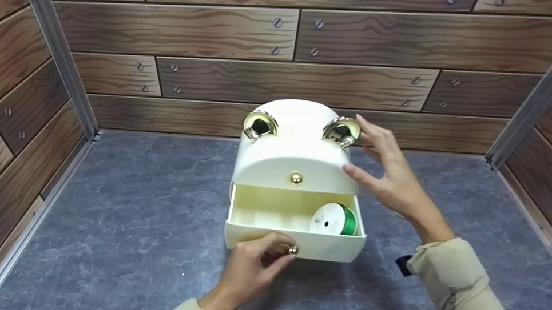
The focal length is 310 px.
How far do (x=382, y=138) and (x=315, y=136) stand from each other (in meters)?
0.106

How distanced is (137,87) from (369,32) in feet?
2.003

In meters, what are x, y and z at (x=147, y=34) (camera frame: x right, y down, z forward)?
(-0.316, -0.300, 0.739)

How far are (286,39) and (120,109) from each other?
522 millimetres

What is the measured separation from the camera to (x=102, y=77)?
81.3cm

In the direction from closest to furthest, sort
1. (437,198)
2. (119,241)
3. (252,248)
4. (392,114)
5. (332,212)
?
(252,248) < (332,212) < (119,241) < (437,198) < (392,114)

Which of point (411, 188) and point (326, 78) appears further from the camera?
point (326, 78)

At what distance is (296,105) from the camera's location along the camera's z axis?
0.632m

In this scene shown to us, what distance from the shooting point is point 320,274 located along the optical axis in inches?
24.85

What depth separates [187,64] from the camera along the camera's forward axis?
794 millimetres

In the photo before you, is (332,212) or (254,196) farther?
(254,196)

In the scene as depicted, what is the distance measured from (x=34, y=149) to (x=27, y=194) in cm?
11.0

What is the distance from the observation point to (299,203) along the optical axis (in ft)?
2.077

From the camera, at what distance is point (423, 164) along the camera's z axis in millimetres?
901

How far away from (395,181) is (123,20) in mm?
694

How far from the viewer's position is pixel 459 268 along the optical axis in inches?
16.94

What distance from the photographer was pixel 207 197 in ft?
2.409

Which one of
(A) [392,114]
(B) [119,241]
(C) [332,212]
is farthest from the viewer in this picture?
(A) [392,114]

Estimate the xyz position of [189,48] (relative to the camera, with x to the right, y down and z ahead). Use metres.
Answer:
(-0.217, -0.269, 0.766)

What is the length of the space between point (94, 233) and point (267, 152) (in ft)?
1.410

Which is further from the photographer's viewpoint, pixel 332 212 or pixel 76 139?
pixel 76 139

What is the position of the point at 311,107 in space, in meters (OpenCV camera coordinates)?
(0.068, -0.092, 0.626)

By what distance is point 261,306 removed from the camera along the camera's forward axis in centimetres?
56.3
